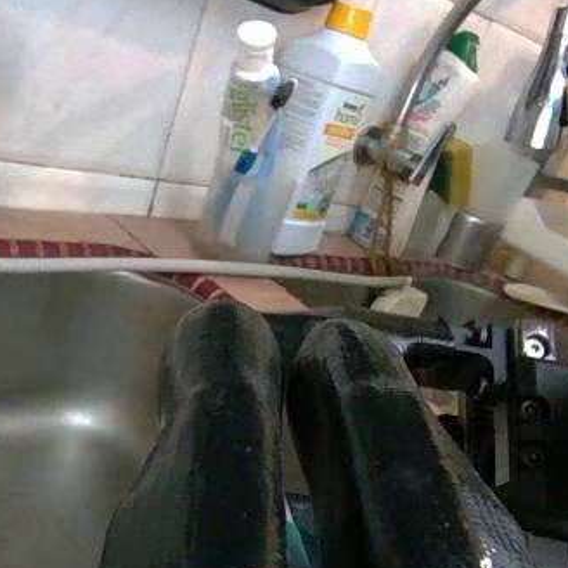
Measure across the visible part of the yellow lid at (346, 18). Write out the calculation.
True size ≈ 3.7 cm
Opposite edges: (329, 13), (369, 26)
Apparent size = √((369 - 329)² + (26 - 13)²) = 42 px
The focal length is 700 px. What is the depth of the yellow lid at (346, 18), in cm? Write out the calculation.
Depth = focal length · true size / apparent size = 700 · 3.7 / 42 = 61.7 cm
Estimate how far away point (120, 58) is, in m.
0.557
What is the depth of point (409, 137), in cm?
73.7
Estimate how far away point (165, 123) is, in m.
0.613
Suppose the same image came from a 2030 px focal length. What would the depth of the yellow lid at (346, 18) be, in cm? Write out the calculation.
Depth = focal length · true size / apparent size = 2030 · 3.7 / 42 = 178.8 cm
